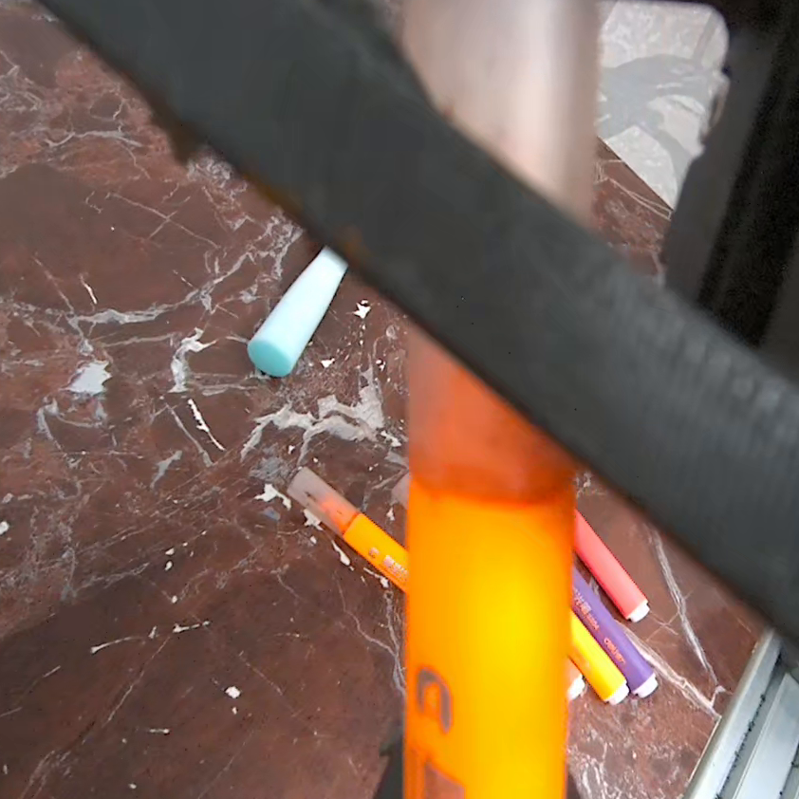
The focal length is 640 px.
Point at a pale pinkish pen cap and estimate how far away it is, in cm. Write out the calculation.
Pixel: (310, 490)
Endpoints: (293, 478), (351, 522)
Span in the image = √((351 - 293)² + (522 - 478)²) = 73 px
Real span ≈ 3.5 cm
Distance = focal length × real span / span in the image = 640 × 3.5 / 73 = 30.7 cm
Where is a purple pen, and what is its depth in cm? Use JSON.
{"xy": [589, 608], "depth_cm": 34.4}
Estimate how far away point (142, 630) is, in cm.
26.4
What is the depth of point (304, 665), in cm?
28.2
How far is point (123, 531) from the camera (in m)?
0.28
